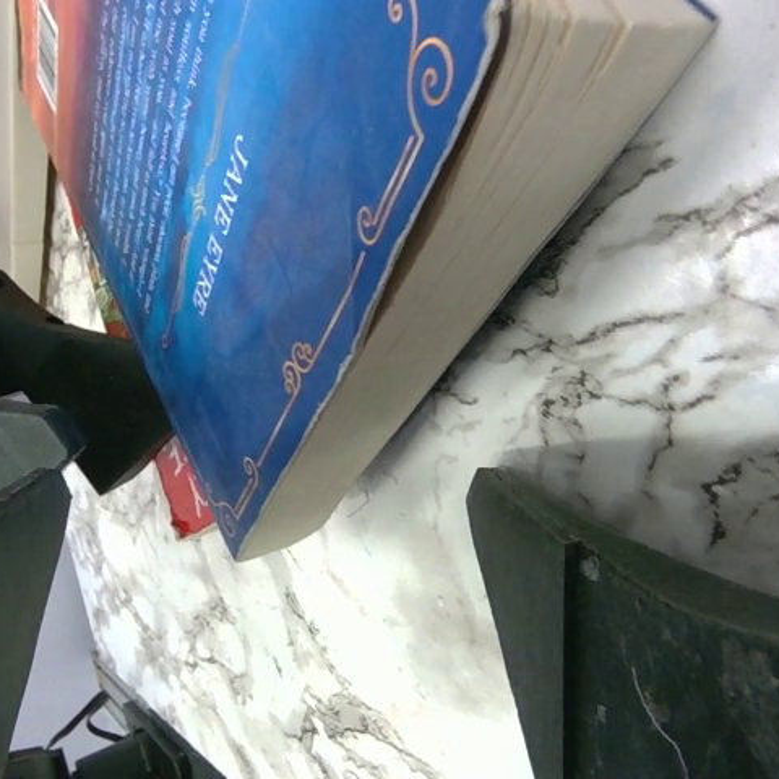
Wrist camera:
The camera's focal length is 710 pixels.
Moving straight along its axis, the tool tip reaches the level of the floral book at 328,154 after 0.5 in.
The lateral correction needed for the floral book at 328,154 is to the right.
